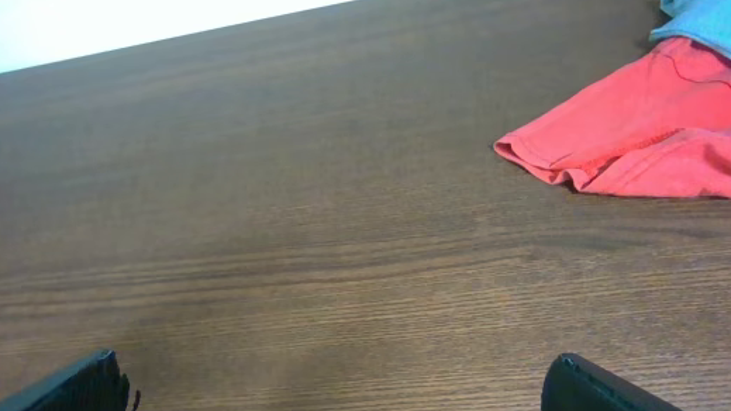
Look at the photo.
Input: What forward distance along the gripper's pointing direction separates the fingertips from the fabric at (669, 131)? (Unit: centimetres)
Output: Estimated 22.4 cm.
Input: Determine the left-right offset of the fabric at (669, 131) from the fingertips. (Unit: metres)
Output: 0.222 m to the right to line up with the fabric at (669, 131).
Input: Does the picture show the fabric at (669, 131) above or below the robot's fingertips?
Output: In the picture, the fabric at (669, 131) is above the robot's fingertips.
